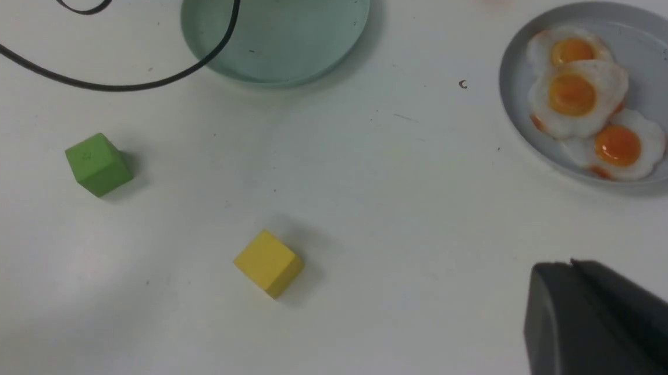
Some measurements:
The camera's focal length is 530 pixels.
When a scanner sweeps this picture from top to bottom, does it reach the green cube located at 101,172 earlier than the yellow cube located at 266,260?
Options: no | yes
yes

If things can only be pushed leftward in the camera's view, which of the yellow cube located at 266,260 or the green cube located at 101,172 should be pushed to widen the gap between them?
Options: the yellow cube | the green cube
the green cube

If you subtract the horizontal image position of the yellow cube located at 266,260 from that of the green cube located at 101,172, measured from the left edge, is the result positive?
Options: no | yes
no

